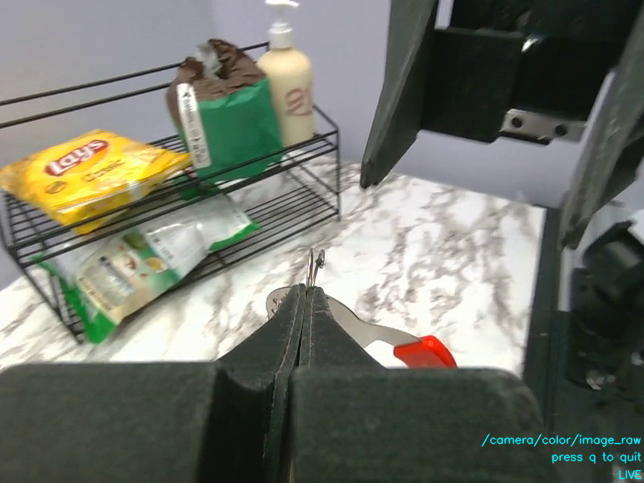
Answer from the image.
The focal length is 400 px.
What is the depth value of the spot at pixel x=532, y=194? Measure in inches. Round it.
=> Estimated at 29 inches.
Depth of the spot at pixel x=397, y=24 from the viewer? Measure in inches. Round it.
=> Roughly 6 inches.
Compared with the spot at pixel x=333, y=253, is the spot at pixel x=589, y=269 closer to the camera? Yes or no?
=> yes
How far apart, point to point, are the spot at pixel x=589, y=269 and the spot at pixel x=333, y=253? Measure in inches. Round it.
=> My estimate is 13 inches.
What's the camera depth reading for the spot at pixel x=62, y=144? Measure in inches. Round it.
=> It's roughly 21 inches from the lens.
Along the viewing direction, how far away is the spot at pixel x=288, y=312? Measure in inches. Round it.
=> It's roughly 5 inches from the lens.
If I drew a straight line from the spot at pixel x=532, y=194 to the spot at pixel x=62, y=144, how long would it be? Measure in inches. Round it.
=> I get 31 inches.
